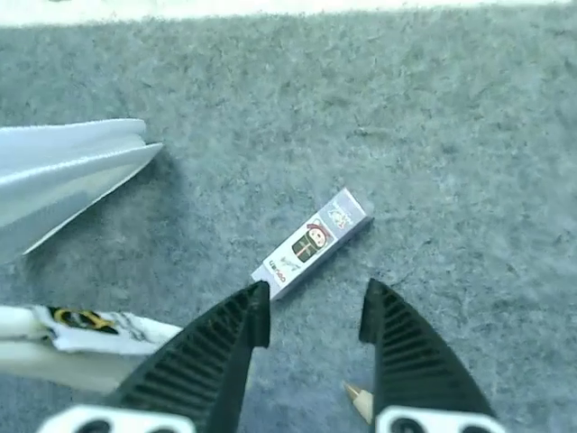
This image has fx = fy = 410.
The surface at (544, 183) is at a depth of 16.3 cm.
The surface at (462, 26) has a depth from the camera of 18.1 cm.
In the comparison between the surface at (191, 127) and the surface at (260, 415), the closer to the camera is the surface at (260, 415).
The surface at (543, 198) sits 16.2 cm from the camera.
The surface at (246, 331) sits 11.2 cm from the camera.
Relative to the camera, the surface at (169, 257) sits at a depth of 22.4 cm.
